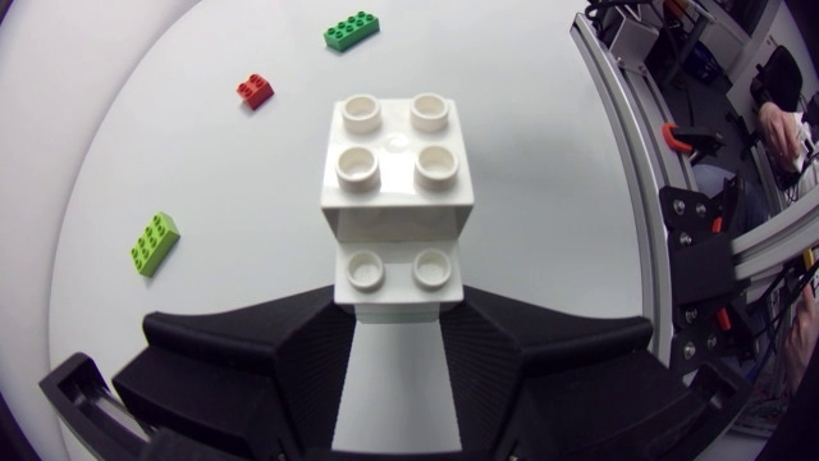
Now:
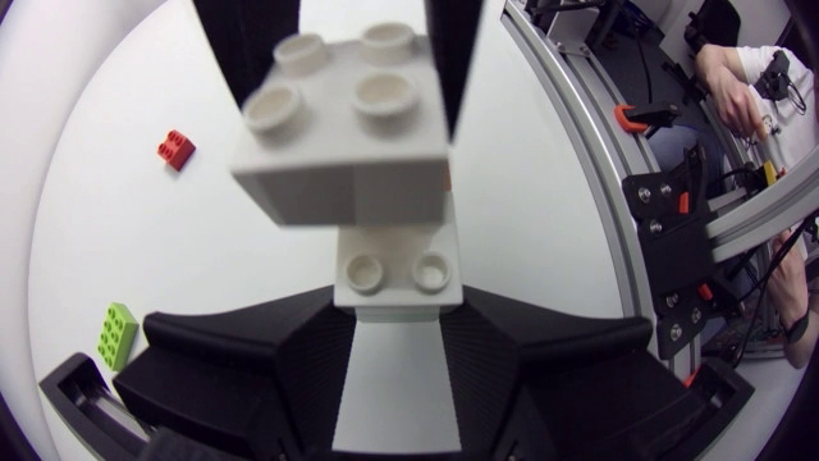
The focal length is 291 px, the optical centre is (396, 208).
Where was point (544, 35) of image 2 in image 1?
[606, 48]
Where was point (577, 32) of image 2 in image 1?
[638, 51]
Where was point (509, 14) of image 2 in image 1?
[578, 26]
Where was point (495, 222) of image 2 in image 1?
[537, 202]
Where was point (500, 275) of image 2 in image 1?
[534, 252]
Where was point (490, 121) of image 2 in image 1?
[547, 115]
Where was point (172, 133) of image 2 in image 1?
[253, 76]
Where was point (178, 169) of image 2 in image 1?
[254, 108]
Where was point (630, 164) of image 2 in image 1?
[670, 177]
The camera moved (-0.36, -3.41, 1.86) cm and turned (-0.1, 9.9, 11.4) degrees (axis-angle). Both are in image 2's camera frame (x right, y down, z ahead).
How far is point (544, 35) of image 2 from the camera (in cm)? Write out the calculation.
Match in image 1: (606, 48)
Lens distortion: too large to triangulate
Depth ≈ 25.6 cm
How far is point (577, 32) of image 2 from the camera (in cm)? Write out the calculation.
Match in image 1: (638, 51)
Lens distortion: too large to triangulate
Depth ≈ 23.7 cm
